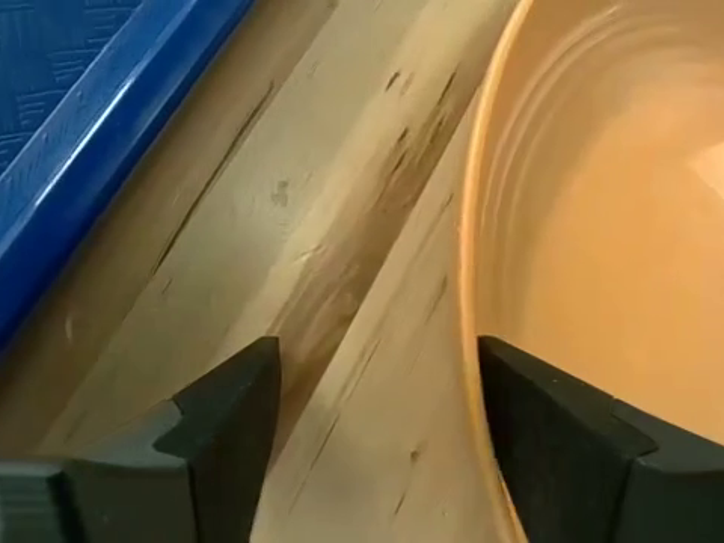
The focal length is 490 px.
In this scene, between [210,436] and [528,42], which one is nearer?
[210,436]

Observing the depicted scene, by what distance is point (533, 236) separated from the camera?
0.411ft

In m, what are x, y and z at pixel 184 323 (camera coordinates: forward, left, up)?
(0.106, 0.039, -0.012)

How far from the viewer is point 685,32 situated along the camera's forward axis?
0.439 ft

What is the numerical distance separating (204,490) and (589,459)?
0.05 m

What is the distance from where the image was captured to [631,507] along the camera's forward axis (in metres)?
0.06

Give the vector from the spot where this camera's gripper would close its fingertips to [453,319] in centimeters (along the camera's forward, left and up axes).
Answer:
(1.9, -1.9, 0.8)

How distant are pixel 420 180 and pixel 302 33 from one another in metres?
0.05

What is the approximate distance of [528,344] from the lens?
120 millimetres

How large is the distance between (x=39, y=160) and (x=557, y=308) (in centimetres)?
11.9

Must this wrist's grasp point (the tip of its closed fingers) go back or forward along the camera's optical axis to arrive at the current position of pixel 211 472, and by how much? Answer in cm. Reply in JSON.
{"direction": "back", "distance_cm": 4.6}

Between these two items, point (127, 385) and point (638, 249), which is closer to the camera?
point (127, 385)

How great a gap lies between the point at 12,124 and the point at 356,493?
11.2 centimetres

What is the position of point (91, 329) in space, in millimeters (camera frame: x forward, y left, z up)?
(99, 57, -12)

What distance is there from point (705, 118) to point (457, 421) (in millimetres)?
108

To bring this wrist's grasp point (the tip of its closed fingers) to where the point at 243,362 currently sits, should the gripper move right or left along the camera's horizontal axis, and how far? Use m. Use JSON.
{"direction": "left", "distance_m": 0.026}

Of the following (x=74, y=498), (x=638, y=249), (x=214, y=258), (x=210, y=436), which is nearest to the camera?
(x=74, y=498)

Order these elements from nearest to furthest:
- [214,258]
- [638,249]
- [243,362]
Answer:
[243,362], [214,258], [638,249]

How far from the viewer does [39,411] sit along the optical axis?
9.4cm

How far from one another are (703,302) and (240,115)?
128 millimetres

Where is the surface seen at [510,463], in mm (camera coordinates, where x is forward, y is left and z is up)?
(91, -27, -36)

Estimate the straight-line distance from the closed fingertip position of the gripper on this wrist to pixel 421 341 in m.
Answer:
0.02

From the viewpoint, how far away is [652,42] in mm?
134

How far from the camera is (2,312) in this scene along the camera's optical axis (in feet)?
0.28

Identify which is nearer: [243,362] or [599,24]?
[243,362]

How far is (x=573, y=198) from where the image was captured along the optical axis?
13.0cm

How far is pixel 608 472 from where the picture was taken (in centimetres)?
6.4
